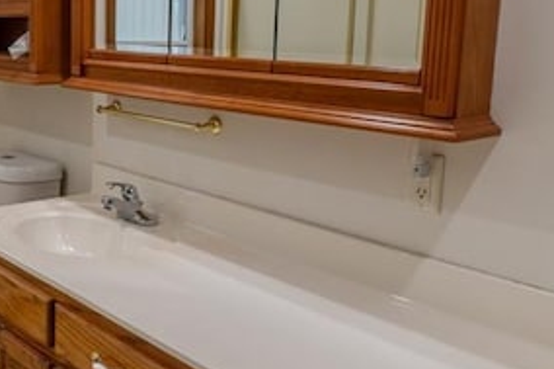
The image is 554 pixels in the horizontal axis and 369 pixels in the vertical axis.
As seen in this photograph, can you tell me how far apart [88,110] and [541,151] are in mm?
1463

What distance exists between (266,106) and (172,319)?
481 millimetres

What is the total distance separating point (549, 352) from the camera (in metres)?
1.33

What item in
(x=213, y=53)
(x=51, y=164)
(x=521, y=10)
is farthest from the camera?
(x=51, y=164)

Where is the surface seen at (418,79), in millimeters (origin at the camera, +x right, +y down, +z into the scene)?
(243, -189, 1267)

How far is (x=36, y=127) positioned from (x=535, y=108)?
5.97 feet

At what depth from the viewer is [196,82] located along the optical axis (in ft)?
5.37

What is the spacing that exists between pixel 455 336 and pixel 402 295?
0.51ft

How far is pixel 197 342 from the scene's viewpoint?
126 cm

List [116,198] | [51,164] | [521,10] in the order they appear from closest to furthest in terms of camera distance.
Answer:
[521,10] < [116,198] < [51,164]

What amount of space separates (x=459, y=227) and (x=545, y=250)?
16 cm

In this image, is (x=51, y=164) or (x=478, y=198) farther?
(x=51, y=164)

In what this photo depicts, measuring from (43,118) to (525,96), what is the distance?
1740 millimetres

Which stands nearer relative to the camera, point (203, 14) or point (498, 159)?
point (498, 159)

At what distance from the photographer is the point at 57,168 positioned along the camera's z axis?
236cm

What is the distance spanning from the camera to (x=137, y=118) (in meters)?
1.98

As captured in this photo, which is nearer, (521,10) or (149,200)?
(521,10)

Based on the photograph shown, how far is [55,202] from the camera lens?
208cm

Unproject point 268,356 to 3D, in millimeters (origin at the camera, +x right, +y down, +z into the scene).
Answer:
(-21, 299, 1238)

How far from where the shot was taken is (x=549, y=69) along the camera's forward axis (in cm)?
129

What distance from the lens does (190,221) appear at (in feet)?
6.31

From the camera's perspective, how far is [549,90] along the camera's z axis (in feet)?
4.23

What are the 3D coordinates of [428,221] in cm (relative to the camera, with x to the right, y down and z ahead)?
(29, 7, 147)
